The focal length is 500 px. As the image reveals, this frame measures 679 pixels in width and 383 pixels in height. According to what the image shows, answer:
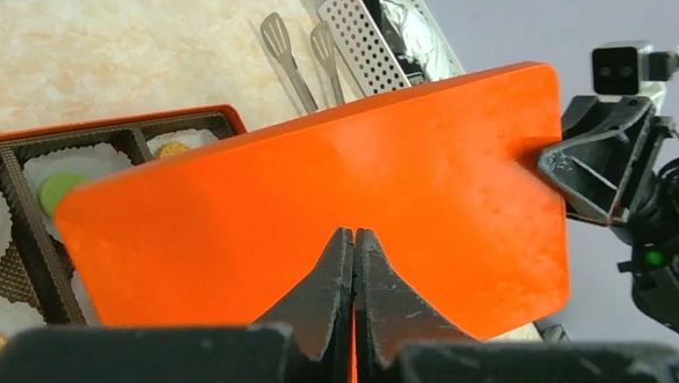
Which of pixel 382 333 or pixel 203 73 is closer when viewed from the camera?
pixel 382 333

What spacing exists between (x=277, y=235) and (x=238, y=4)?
1.608 ft

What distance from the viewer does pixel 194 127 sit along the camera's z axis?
513 millimetres

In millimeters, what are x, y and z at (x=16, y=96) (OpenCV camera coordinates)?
(-282, -83, 441)

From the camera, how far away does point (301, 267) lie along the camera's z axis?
30.7 cm

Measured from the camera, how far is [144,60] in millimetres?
544

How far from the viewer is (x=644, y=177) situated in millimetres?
367

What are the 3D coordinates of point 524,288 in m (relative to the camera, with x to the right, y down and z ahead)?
(0.137, 0.072, 0.369)

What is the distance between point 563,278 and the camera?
379 millimetres

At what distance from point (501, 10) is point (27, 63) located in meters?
0.688

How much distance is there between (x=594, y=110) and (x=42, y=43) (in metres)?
0.499

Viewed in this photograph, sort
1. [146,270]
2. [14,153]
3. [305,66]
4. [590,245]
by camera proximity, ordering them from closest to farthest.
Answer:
[146,270] < [14,153] < [305,66] < [590,245]

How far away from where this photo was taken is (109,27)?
1.740ft

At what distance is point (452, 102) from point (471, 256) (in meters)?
0.109

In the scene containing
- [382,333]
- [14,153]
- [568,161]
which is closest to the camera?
[382,333]

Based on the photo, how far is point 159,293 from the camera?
287 mm

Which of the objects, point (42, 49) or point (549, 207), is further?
point (42, 49)

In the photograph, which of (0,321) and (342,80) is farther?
(342,80)

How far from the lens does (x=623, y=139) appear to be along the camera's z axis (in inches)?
14.17

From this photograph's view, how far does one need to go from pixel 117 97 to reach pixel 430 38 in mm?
509

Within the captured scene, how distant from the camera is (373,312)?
0.086m

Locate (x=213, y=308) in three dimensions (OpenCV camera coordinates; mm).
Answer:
(-73, 68, 298)

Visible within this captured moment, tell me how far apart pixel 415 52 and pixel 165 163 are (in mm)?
594
